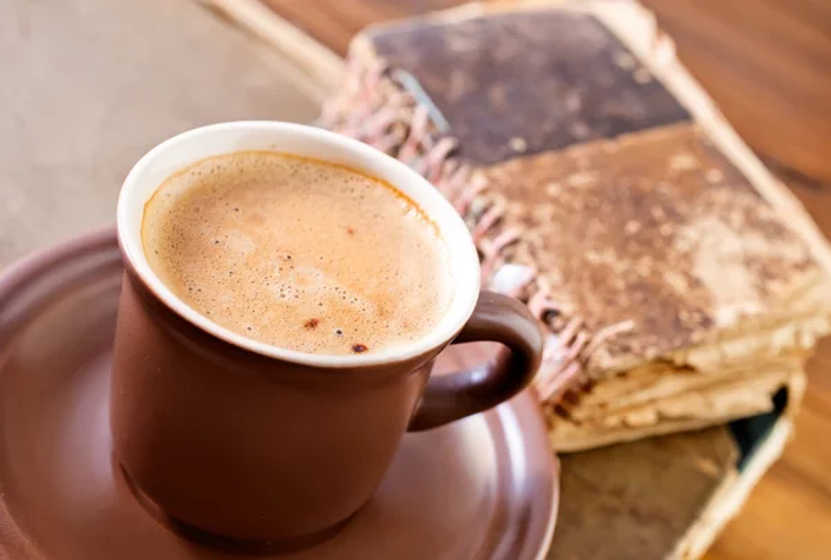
Input: How much does the white inner rim of mug at column 323, row 151 measure along its longest side?
a. 8.2 centimetres
b. 4.5 centimetres
Output: a.
Input: Set the gripper width for the brown ceramic mug at column 286, row 401: how wide is it?
a. 8.9 centimetres
b. 4.4 centimetres
c. 12.6 centimetres
d. 6.3 centimetres
Output: a.
Input: What's farther from the viewpoint: the brown ceramic mug at column 286, row 401 or the mug handle at column 486, row 374?
a. the brown ceramic mug
b. the mug handle
Output: b.
Input: dist the white inner rim of mug at column 323, row 151 to the mug handle at column 486, row 374?
a. 19.5 centimetres
b. 6.5 centimetres
c. 9.4 centimetres
d. 13.5 centimetres
Output: b.
